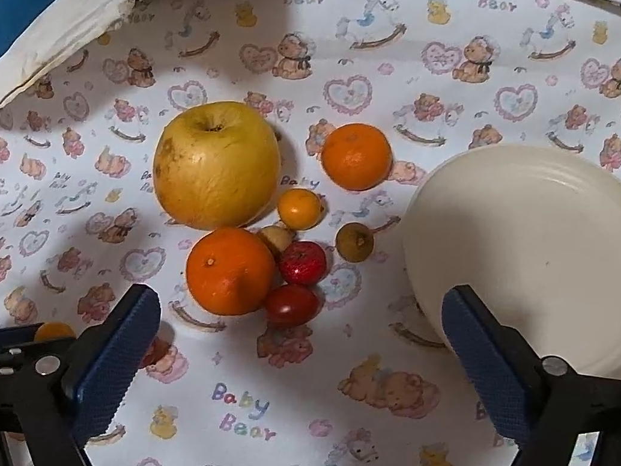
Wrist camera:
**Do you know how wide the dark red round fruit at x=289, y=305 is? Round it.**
1 inch

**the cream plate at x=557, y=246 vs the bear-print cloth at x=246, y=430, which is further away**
the cream plate

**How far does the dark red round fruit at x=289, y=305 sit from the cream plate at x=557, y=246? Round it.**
7 inches

